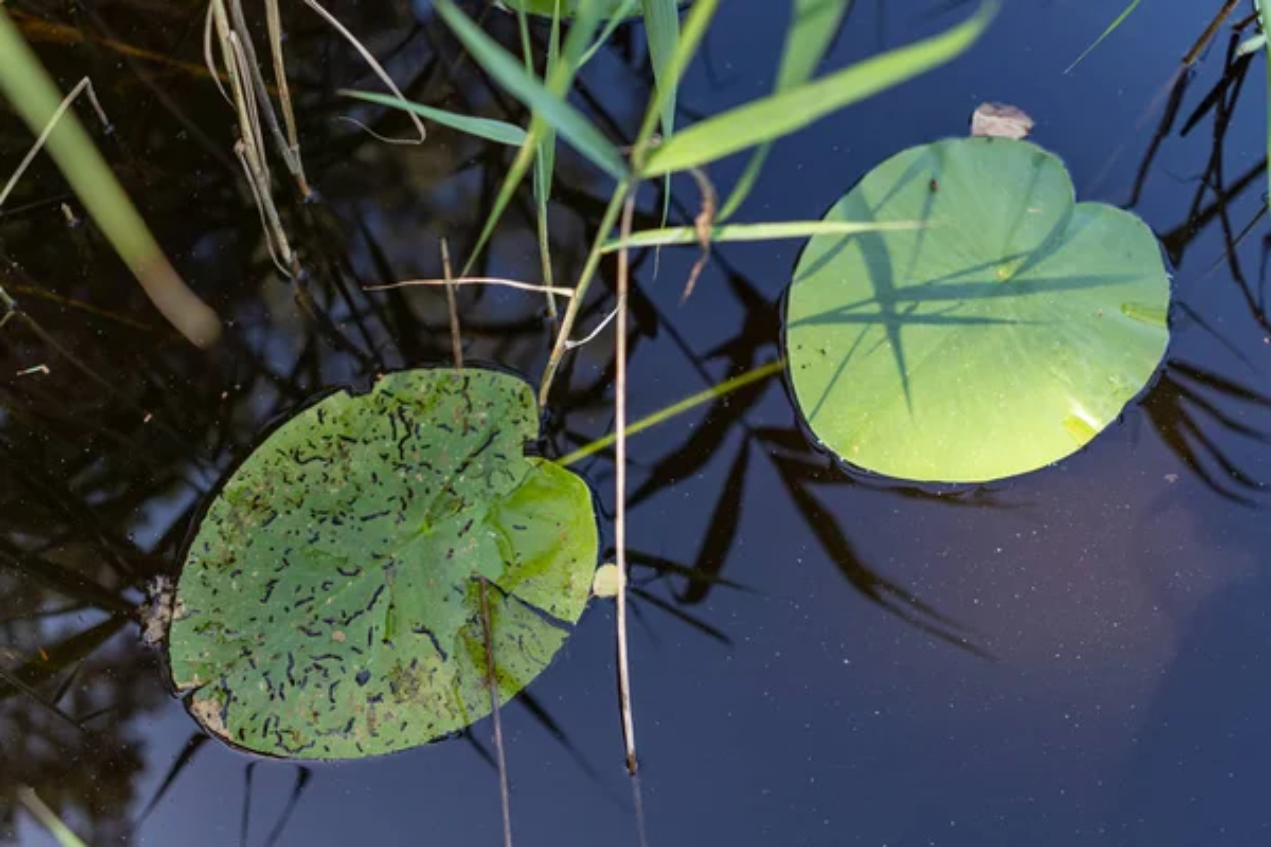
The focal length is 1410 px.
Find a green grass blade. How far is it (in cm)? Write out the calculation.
Location: (755, 233)
Opposite edges: (606, 242), (920, 225)
Size in the image = sqrt((920 - 606)**2 + (242 - 225)**2) = 314 px
Physical size ~ 14.9 cm
Distance = focal length * physical size / size in the image = 1410 * 14.9 / 314 = 66.9 cm
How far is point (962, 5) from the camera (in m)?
0.983
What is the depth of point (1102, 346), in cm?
81.5
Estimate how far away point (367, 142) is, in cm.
96.4
